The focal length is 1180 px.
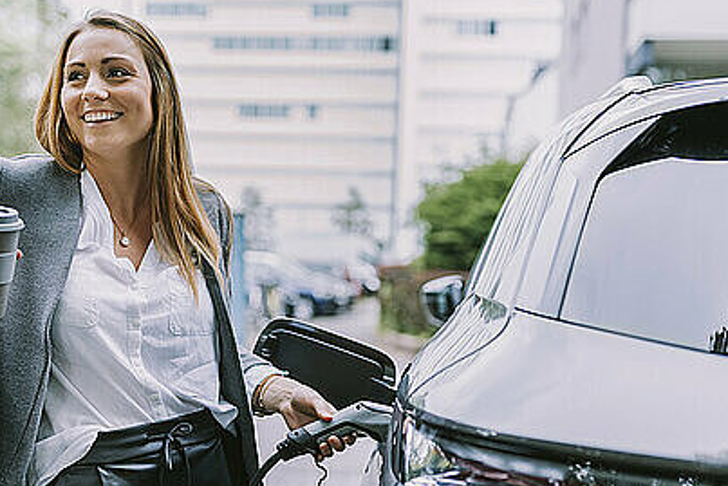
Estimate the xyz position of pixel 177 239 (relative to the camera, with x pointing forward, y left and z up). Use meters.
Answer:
(2.54, 0.40, 0.01)

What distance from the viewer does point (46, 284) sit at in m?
2.32

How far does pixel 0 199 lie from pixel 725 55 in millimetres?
19082

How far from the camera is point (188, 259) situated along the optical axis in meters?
2.55

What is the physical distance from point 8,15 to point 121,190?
1347 inches

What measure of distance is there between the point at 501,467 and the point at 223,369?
1211 mm

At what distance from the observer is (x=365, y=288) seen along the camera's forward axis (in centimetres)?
3696

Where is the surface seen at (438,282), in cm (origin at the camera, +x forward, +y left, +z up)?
(406, -25, -14)

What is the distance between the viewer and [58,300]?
2.34 meters

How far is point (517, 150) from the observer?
21.4 metres

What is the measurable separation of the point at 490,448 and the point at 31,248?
1196 mm

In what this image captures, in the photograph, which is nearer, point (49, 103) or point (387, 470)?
point (387, 470)

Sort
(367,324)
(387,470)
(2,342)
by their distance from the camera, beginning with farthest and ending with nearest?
(367,324) → (2,342) → (387,470)

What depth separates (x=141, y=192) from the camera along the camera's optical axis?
2.62 m

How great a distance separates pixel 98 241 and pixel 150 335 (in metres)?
0.23

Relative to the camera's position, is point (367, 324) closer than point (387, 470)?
No

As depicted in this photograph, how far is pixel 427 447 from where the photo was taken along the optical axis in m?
1.65

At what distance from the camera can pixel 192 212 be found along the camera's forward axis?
2590 mm

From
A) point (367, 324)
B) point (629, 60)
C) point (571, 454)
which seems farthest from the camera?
point (367, 324)

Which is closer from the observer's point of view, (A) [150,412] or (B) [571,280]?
(B) [571,280]

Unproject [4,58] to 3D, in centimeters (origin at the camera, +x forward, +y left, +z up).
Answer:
(3503, 1072, 550)

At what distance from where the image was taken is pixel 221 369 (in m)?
2.63

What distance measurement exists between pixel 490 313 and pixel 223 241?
0.95 meters
